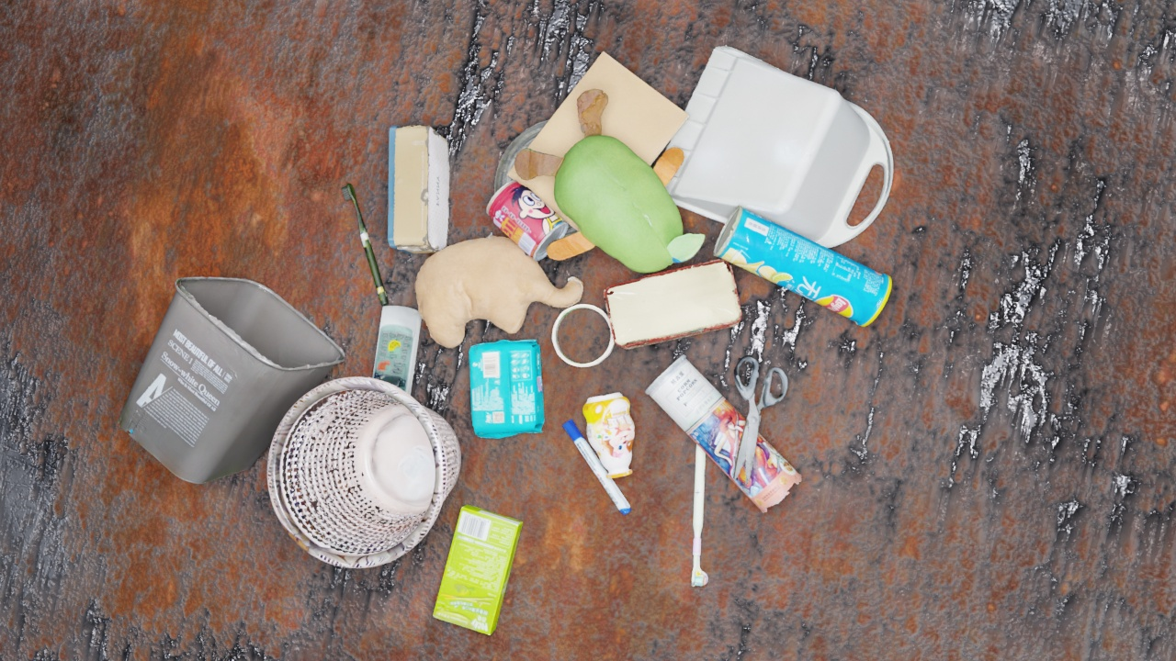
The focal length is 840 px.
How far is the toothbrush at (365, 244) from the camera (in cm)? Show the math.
Edge pixels: (345, 184), (386, 305)
Real size across the view ≈ 18.4 cm
Apparent size = sqrt((386 - 345)^2 + (305 - 184)^2) = 128 px
Depth = focal length * real size / apparent size = 840 * 18.4 / 128 = 120.7 cm
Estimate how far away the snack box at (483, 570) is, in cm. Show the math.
Edge pixels: (494, 512), (463, 627)
Real size across the view ≈ 16.2 cm
Apparent size = sqrt((494 - 463)^2 + (627 - 512)^2) = 119 px
Depth = focal length * real size / apparent size = 840 * 16.2 / 119 = 114.4 cm
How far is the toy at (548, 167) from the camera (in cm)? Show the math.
Edge pixels: (554, 259), (679, 150)
Real size across the view ≈ 21.1 cm
Apparent size = sqrt((679 - 554)^2 + (259 - 150)^2) = 166 px
Depth = focal length * real size / apparent size = 840 * 21.1 / 166 = 106.8 cm
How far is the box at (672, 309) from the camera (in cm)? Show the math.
Edge pixels: (609, 321), (737, 291)
Real size across the view ≈ 17.1 cm
Apparent size = sqrt((737 - 609)^2 + (321 - 291)^2) = 131 px
Depth = focal length * real size / apparent size = 840 * 17.1 / 131 = 109.6 cm
